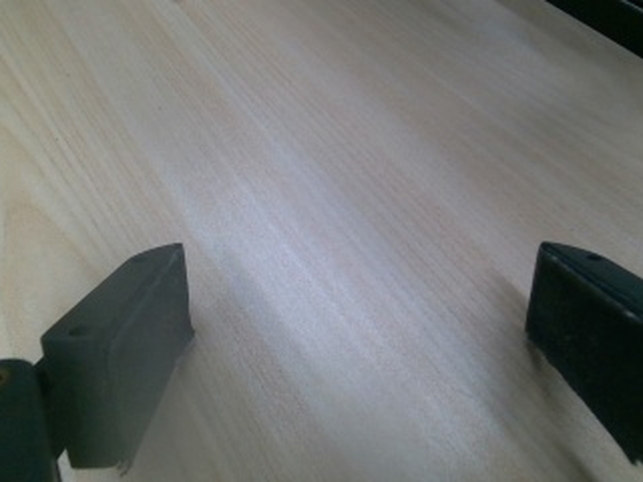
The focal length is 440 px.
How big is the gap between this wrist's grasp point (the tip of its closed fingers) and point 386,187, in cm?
2.6

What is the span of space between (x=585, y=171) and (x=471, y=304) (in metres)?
0.06

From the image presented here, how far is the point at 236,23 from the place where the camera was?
160 mm

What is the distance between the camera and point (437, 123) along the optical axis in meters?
0.13

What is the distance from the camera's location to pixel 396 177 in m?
0.12

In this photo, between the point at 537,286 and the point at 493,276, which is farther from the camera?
the point at 493,276

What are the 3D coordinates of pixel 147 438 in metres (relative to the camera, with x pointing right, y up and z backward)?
(-0.037, -0.042, -0.092)

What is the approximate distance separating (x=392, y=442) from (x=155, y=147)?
0.342 feet

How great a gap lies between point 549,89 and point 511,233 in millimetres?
58

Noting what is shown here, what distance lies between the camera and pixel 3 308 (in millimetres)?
107

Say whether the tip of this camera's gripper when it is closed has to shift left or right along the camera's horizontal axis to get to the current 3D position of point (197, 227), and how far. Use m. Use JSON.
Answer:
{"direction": "left", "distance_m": 0.042}

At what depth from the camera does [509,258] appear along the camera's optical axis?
0.367ft

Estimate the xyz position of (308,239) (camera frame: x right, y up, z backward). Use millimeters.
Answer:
(-3, 0, -116)

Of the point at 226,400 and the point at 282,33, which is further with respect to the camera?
the point at 282,33

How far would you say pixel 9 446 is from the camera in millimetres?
48

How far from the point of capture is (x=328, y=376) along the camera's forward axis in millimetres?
98

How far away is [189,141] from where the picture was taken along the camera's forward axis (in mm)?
133

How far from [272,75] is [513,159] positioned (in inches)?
3.21

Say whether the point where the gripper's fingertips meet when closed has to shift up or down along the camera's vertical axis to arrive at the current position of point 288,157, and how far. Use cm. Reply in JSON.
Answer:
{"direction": "up", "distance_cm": 3.1}

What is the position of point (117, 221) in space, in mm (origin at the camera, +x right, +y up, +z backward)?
(-56, 5, -119)

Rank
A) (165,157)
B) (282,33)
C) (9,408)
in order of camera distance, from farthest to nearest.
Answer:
(282,33) → (165,157) → (9,408)

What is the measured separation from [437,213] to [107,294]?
0.08 m

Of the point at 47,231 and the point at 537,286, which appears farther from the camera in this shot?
the point at 47,231

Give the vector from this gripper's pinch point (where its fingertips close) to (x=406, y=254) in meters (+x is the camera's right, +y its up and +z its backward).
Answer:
(0.014, 0.003, -0.001)

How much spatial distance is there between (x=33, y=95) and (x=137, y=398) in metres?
0.12

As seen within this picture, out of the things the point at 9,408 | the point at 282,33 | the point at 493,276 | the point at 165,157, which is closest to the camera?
the point at 9,408

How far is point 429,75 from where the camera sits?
0.14 m
